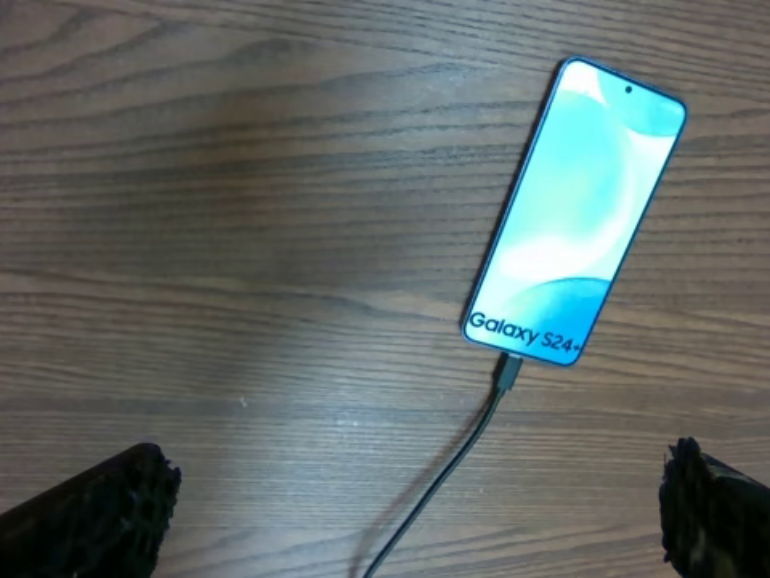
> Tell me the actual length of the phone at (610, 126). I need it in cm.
About 16.0 cm, I think.
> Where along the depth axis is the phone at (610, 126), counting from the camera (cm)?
27.4 cm or so.
